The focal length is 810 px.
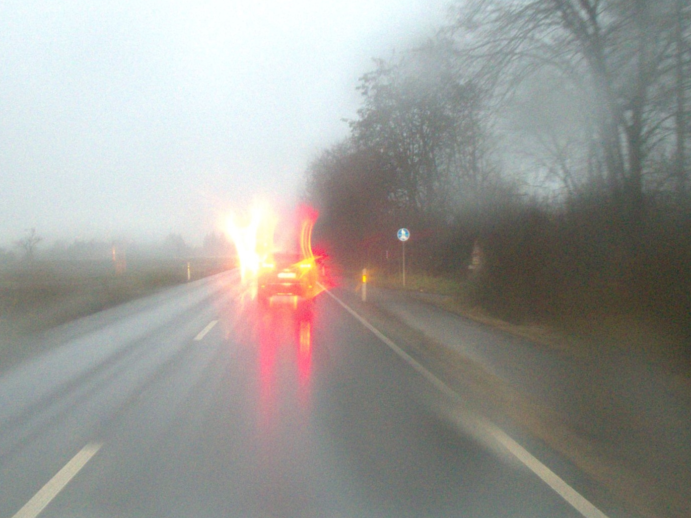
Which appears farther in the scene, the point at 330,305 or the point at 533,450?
the point at 330,305

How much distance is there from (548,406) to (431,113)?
3672 cm

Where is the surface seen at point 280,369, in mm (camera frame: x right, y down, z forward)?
(-1852, 3011, 23260)

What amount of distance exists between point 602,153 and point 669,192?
9.88 metres

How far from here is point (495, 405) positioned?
8.94 meters

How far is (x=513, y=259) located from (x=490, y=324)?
5.21 metres

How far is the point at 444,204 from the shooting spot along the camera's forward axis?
49.5 m

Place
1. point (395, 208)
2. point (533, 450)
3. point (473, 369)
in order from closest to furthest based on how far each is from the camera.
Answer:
point (533, 450) < point (473, 369) < point (395, 208)

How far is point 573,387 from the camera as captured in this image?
1113cm

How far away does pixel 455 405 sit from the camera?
28.4 feet

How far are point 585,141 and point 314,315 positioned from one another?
29.8ft

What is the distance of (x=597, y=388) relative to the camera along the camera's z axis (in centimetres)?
1083

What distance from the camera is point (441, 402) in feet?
28.4

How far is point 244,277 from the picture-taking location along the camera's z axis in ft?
76.2

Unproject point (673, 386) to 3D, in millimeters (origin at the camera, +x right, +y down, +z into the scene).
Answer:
(4412, 1636, 11229)

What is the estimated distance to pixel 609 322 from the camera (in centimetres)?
1685

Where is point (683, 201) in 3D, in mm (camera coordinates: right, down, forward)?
(5701, -937, 14023)

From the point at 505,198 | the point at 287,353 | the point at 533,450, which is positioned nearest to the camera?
the point at 533,450

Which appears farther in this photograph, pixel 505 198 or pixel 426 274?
pixel 426 274

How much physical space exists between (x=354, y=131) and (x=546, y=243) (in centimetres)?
2700

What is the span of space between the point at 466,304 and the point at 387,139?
2166 cm

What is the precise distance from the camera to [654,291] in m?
14.5

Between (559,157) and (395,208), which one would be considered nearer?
(559,157)
